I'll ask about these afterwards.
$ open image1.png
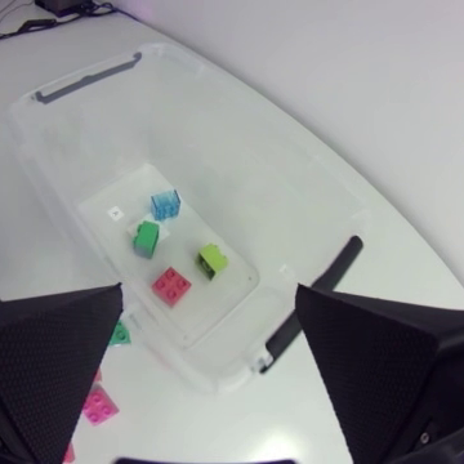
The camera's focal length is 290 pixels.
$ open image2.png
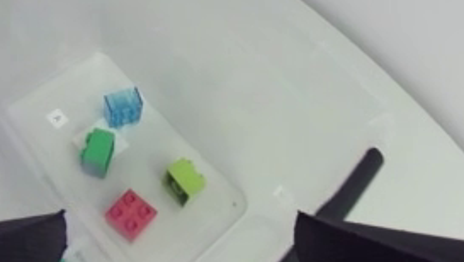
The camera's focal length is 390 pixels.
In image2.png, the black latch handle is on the right.
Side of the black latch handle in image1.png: right.
